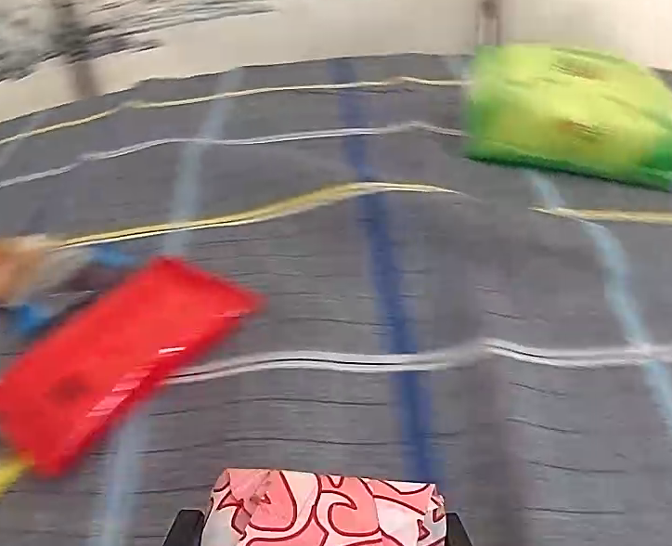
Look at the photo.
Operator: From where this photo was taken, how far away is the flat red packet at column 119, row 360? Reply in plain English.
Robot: The camera depth at the flat red packet at column 119, row 360 is 21.8 cm.
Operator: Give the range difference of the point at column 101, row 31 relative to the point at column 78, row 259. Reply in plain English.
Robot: How much farther the point at column 101, row 31 is than the point at column 78, row 259 from the camera: 33.6 cm.
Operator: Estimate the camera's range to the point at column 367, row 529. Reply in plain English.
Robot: The estimated depth of the point at column 367, row 529 from the camera is 9.9 cm.
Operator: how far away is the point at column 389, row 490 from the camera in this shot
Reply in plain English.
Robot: In this image, the depth of the point at column 389, row 490 is roughly 10.8 cm.
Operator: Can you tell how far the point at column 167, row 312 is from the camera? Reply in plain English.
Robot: Seen from the camera, the point at column 167, row 312 lies at a depth of 24.1 cm.
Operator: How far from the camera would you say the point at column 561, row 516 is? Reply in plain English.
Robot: The point at column 561, row 516 has a depth from the camera of 16.2 cm.
